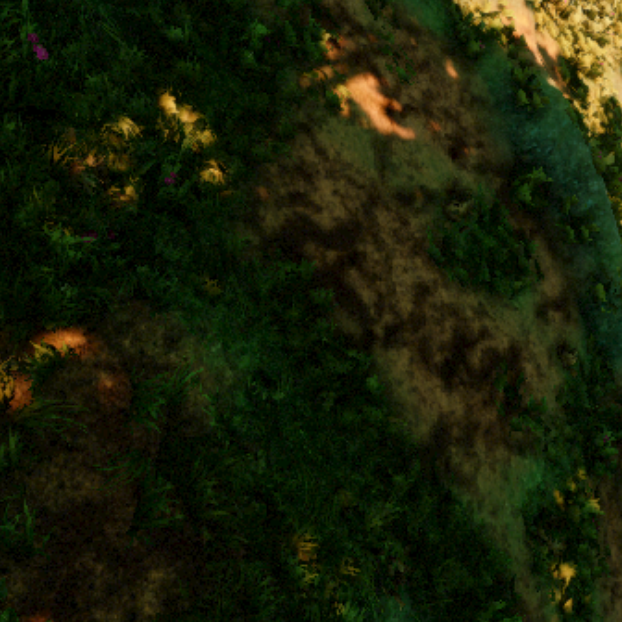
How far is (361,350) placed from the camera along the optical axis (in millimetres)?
5054

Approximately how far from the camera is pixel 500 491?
20.7ft

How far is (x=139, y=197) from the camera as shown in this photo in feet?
12.5

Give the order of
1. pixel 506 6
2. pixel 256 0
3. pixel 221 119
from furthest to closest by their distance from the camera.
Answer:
1. pixel 506 6
2. pixel 256 0
3. pixel 221 119

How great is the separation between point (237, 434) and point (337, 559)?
103cm

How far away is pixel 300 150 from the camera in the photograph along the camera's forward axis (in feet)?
18.0

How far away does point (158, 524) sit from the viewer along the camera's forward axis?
2994 mm

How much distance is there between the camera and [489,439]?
21.0 ft

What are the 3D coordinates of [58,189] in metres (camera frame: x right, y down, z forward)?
(-1.42, -0.69, 3.25)

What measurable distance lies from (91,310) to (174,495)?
3.53 ft

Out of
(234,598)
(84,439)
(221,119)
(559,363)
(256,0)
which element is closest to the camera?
(84,439)

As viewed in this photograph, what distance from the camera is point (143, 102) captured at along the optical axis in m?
4.07

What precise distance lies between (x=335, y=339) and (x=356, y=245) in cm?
112

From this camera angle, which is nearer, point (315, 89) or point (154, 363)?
point (154, 363)

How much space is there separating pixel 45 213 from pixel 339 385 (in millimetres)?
2454

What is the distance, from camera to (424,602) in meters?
4.70

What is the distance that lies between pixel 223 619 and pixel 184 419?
103 cm

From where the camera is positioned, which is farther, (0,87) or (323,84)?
(323,84)

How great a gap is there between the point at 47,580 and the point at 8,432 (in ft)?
2.14

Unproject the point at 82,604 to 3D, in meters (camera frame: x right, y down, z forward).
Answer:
(-1.01, 1.28, 2.71)

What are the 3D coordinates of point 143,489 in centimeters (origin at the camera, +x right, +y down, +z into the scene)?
(-85, 89, 306)

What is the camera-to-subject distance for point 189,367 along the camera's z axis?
3434 mm

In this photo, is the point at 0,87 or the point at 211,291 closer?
the point at 0,87
